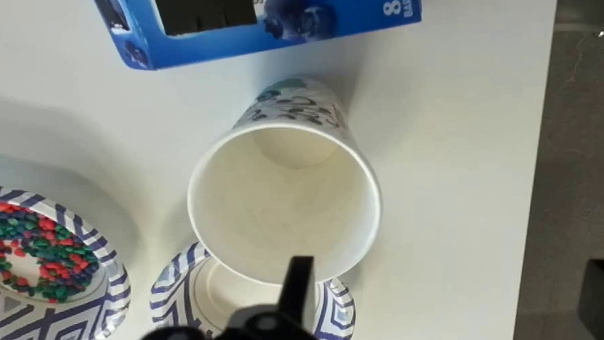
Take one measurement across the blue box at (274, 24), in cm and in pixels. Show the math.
True size ~ 15.6 cm
Edge pixels: (105, 24), (407, 24)
Size in pixels = 407 - 105 = 302 px
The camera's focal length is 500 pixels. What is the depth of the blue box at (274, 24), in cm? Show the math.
Distance from the camera = focal length * true size / size in pixels = 500 * 15.6 / 302 = 25.8 cm
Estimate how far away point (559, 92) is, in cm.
112.4
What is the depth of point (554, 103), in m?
1.140
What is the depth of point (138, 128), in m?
0.323
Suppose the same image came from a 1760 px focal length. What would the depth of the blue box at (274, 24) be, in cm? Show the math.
Distance from the camera = focal length * true size / size in pixels = 1760 * 15.6 / 302 = 90.9 cm
